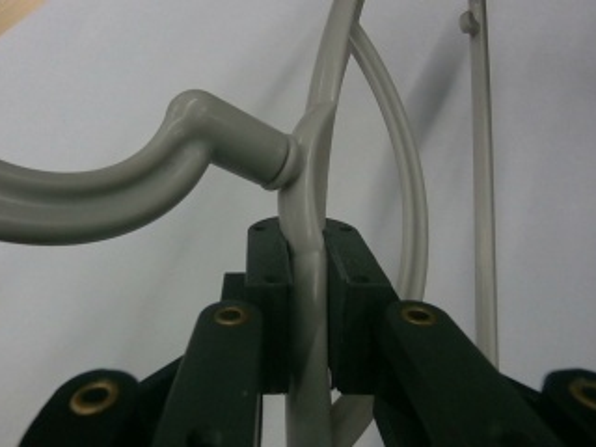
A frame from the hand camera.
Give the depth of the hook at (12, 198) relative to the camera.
5.6 cm.

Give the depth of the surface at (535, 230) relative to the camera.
22.4 cm.

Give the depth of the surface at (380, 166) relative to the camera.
24.8 cm.

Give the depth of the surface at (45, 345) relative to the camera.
19.9 cm.

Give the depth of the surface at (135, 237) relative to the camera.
23.0 cm.

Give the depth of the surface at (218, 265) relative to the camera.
21.8 cm.

